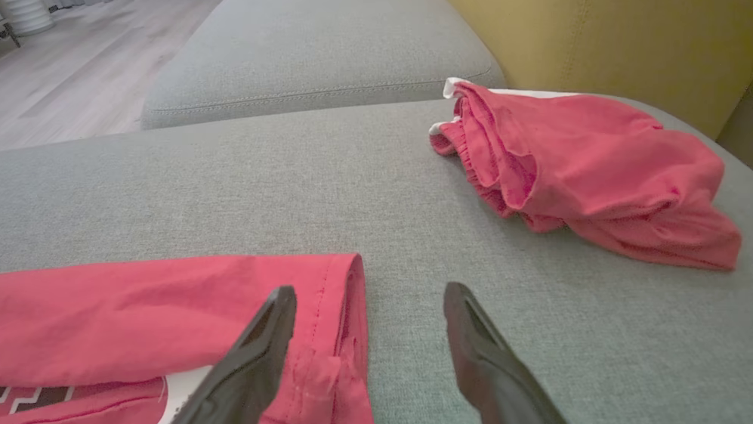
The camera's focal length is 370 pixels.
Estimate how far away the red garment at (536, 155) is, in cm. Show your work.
Actual size ≈ 16.0 cm
Opposite edges: (439, 129), (710, 202)
Size in the image = √((710 − 439)² + (202 − 129)²) = 281 px
Depth = focal length × actual size / size in the image = 370 × 16.0 / 281 = 21.1 cm
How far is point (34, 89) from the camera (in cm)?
164.7
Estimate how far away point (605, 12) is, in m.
0.426
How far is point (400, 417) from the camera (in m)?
0.161
